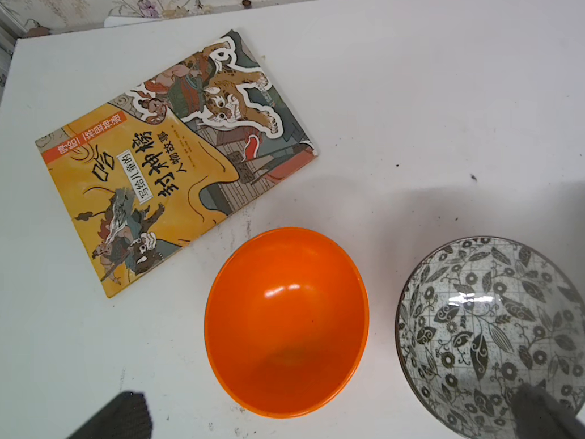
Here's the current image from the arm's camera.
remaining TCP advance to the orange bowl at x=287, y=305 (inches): 6.6
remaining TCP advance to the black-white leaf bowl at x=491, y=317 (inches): 6.0
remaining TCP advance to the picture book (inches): 11.4
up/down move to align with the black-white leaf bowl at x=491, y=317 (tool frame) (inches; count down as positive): 4.7
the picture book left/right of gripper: left
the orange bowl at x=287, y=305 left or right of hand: left
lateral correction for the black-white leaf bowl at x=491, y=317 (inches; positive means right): 4.7
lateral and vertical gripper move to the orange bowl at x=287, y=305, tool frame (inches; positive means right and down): -1.4, 4.9
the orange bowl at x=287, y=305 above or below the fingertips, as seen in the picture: above
